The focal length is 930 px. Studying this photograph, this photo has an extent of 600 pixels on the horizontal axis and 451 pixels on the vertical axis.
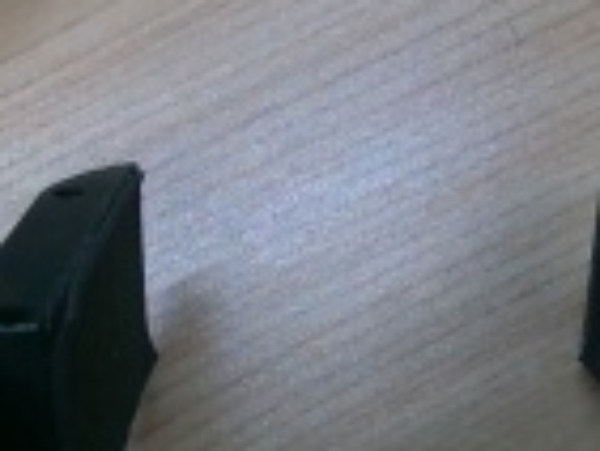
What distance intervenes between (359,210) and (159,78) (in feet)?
0.110

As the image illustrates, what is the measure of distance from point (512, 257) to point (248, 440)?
3.9 centimetres

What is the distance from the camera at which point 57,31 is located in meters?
0.129

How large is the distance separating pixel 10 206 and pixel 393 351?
0.173ft

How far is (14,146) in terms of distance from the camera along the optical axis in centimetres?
12.3

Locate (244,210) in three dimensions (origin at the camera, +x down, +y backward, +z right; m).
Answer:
(-0.002, -0.118, -0.007)

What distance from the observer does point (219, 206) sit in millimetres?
119

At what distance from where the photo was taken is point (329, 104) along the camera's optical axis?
0.404 feet

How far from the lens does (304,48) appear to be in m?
0.126

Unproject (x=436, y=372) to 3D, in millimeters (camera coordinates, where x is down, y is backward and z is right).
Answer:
(17, -110, 16)

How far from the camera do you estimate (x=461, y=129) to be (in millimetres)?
121

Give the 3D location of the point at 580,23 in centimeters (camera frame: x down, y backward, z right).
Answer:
(-2.8, -12.6, 3.8)

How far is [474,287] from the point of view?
114 mm

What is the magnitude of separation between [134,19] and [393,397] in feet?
0.208

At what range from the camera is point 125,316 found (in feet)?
0.284

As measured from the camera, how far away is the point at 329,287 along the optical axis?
0.376 ft
